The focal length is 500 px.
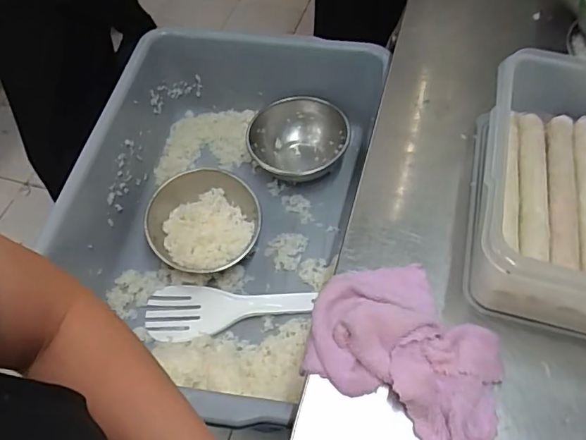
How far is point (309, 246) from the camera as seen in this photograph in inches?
31.24

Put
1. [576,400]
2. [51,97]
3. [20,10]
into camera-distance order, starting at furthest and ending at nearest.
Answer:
[51,97] > [20,10] > [576,400]

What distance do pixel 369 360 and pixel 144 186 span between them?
539 mm

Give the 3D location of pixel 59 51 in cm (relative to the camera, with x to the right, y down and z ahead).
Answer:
(-39.2, -28.2, 83.5)

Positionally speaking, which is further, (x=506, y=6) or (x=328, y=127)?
(x=328, y=127)

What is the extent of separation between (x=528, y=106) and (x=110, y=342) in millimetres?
463

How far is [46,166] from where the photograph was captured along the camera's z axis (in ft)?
3.40

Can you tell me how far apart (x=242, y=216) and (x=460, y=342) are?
45.6cm

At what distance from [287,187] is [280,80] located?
0.19 m

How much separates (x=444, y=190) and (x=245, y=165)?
0.42 m

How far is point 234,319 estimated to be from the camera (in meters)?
0.72

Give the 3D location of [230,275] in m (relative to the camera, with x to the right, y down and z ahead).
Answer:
(-0.096, 0.085, 0.769)

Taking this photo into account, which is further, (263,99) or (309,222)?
(263,99)

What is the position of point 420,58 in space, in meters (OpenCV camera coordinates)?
(0.200, -0.254, 0.783)

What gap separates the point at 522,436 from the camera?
0.40 metres

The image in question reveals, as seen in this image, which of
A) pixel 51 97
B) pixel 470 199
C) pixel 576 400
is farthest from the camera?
pixel 51 97

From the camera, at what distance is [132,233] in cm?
76.8

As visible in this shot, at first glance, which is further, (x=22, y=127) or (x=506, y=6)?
(x=22, y=127)

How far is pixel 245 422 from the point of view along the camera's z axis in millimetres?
486

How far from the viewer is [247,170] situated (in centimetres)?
88.4

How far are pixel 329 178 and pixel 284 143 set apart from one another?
0.11m

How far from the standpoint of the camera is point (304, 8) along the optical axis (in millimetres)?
2252

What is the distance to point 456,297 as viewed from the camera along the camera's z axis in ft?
1.53
